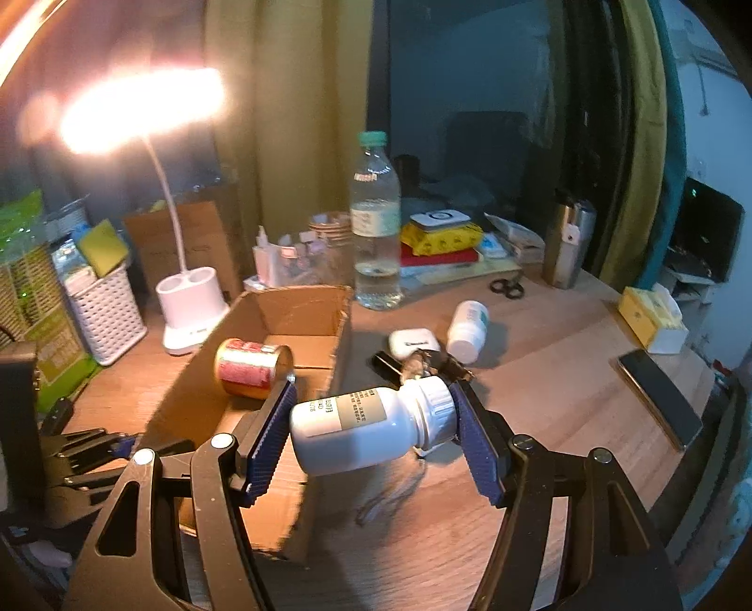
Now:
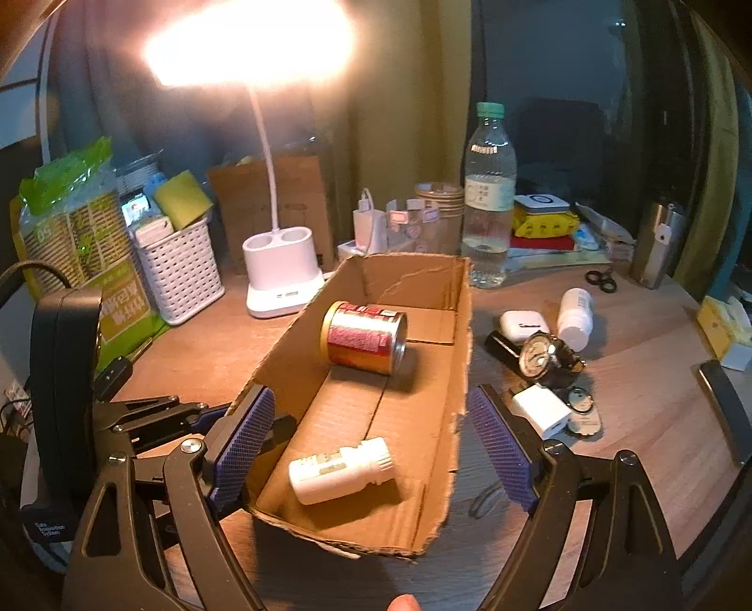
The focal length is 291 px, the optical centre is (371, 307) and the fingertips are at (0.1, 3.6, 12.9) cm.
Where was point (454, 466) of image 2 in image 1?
[304, 479]
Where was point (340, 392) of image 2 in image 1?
[237, 419]
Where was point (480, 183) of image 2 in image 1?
[362, 212]
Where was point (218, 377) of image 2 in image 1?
[142, 411]
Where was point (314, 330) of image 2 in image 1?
[208, 366]
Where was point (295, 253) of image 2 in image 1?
[202, 292]
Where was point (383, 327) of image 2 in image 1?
[264, 361]
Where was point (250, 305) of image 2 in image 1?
[166, 343]
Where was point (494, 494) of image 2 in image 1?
[379, 504]
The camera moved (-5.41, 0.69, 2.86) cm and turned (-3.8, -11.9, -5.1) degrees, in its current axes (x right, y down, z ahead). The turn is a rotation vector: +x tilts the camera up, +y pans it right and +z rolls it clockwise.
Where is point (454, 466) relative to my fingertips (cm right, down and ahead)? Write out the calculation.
Same point in image 1: (304, 479)
Lens distortion: too large to triangulate
Depth: about 11.5 cm
Right of the camera: about 3.8 cm
Down from the camera: about 7.3 cm
Offset = (right, down, depth) - fingertips = (3.8, 7.3, 11.5) - (0.1, 3.6, 12.9) = (3.7, 3.7, -1.4) cm
Is that point where the fingertips would close? no
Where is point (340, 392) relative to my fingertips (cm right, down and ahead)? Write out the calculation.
Same point in image 1: (237, 419)
Lens distortion: too large to triangulate
Depth: about 24.0 cm
Right of the camera: about -2.7 cm
Down from the camera: about 7.3 cm
Offset = (right, down, depth) - fingertips = (-2.7, 7.3, 24.0) - (0.1, 3.6, 12.9) = (-2.8, 3.7, 11.1) cm
Is that point where the fingertips would close? no
